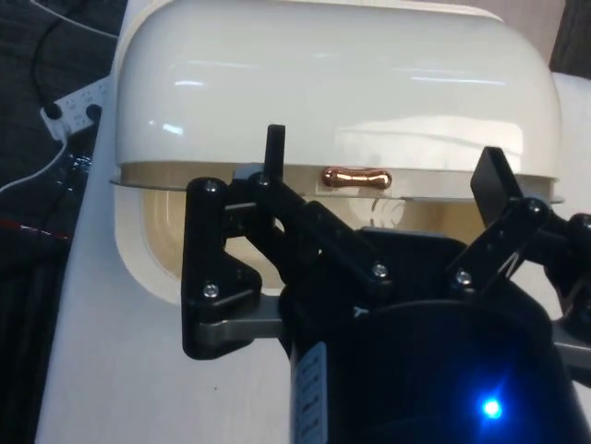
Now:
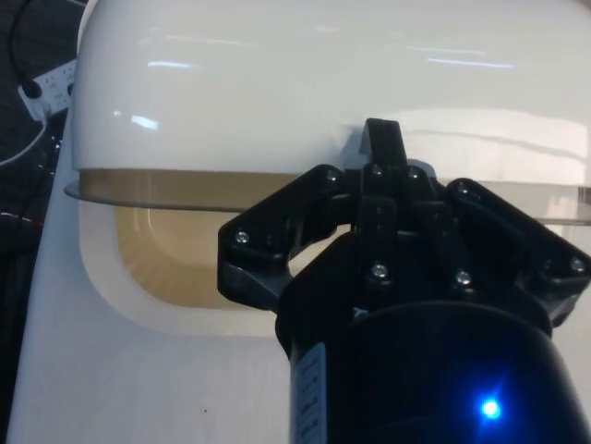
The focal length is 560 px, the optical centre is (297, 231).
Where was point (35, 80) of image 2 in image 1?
[56, 102]
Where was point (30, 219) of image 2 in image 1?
[49, 233]
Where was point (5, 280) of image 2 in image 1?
[25, 288]
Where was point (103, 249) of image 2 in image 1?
[134, 230]
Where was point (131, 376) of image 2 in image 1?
[151, 354]
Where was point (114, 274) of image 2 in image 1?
[143, 251]
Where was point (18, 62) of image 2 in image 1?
[40, 86]
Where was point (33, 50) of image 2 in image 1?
[54, 75]
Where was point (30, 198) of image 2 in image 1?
[49, 212]
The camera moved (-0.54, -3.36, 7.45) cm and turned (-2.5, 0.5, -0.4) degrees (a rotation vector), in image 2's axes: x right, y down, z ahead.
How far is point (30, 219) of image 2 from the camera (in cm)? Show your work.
Same point in image 1: (49, 233)
Lens distortion: small
Without the rotation = (49, 233) rotated by (2.5, -0.5, 0.4) degrees = (43, 207)
Disparity in x = 43 − 30 = 13 px
Pixels from centre = 43 − 297 = -254 px
Depth = (focal length × move right − pixels from centre × move ahead) ÷ disparity = (560 × (-0.54) − (-254) × 7.45) ÷ 13 = (-302.4 − (-1892.3)) ÷ 13 = 1589.9 ÷ 13 = 122.3 cm
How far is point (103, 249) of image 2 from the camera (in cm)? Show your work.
Same point in image 1: (134, 230)
Lens distortion: small
Without the rotation = (134, 230) rotated by (2.5, -0.5, 0.4) degrees = (129, 204)
Disparity in y = 204 − 249 = -45 px
Pixels from centre = 204 − 231 = -27 px
Depth = (focal length × move down − pixels from centre × move ahead) ÷ disparity = (560 × (-3.36) − (-27) × 7.45) ÷ (-45) = (-1881.6 − (-201.15)) ÷ (-45) = -1680.45 ÷ (-45) = 37.3 cm
